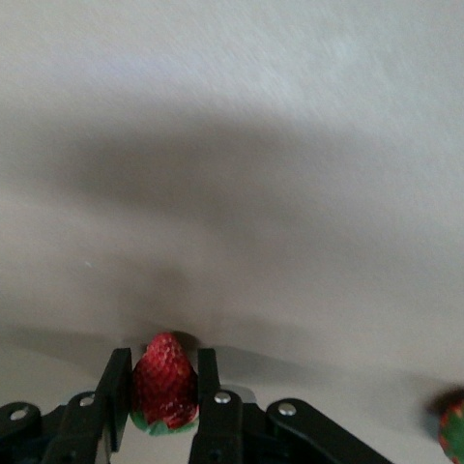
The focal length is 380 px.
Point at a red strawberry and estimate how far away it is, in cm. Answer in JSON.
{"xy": [163, 374], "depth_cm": 14.5}
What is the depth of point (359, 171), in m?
0.136
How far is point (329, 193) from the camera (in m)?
0.140
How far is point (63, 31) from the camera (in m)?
0.131
